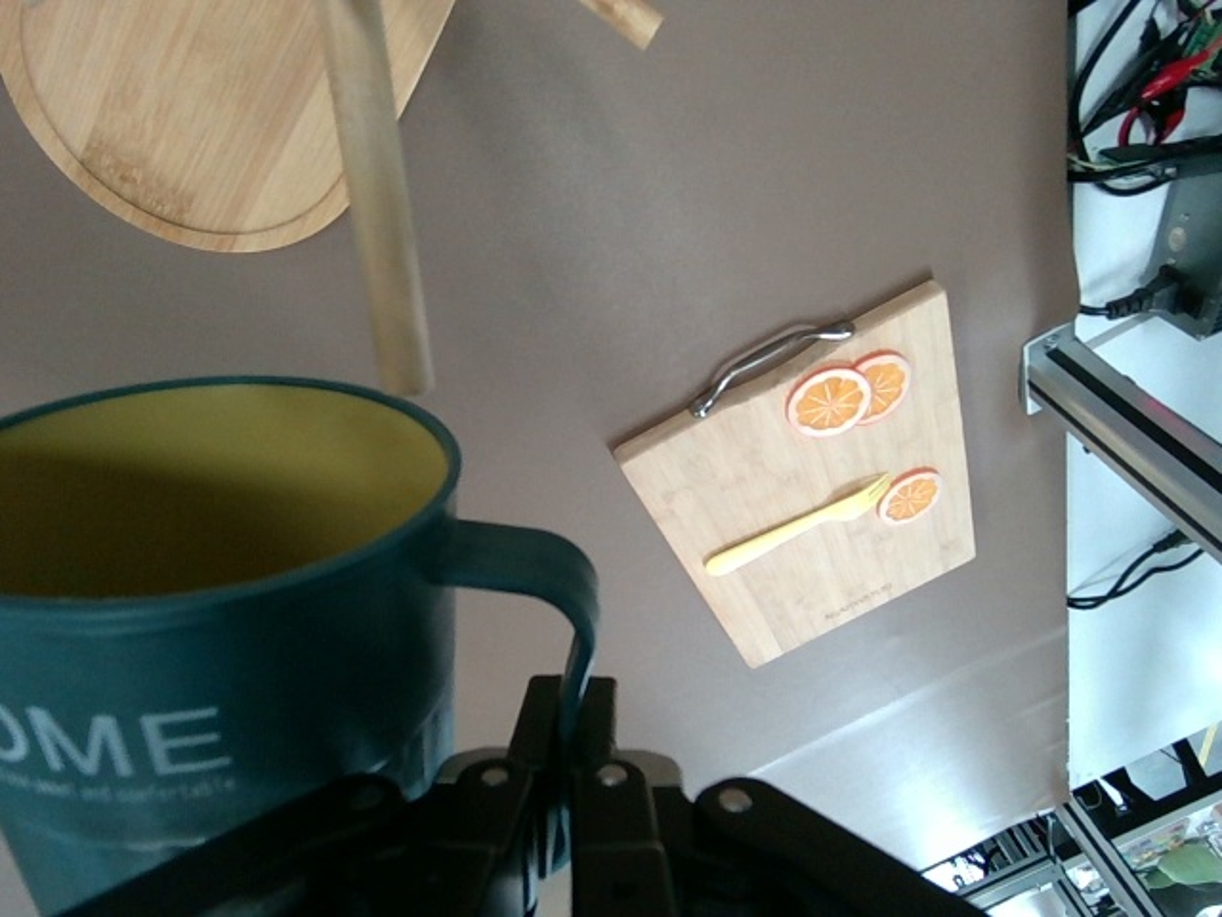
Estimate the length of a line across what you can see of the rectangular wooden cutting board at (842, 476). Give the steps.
Physical size ≈ 23.7 cm
Endpoints: (682, 562), (960, 414)
Size in the image = sqrt((960 - 682)^2 + (562 - 414)^2) = 315 px
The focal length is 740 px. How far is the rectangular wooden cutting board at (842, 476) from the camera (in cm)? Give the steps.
Distance from the camera = focal length * physical size / size in the image = 740 * 23.7 / 315 = 55.7 cm
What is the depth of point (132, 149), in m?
0.305
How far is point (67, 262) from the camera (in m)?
0.335
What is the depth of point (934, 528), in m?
0.644
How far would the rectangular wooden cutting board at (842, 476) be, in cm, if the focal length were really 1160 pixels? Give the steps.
Distance from the camera = focal length * physical size / size in the image = 1160 * 23.7 / 315 = 87.3 cm
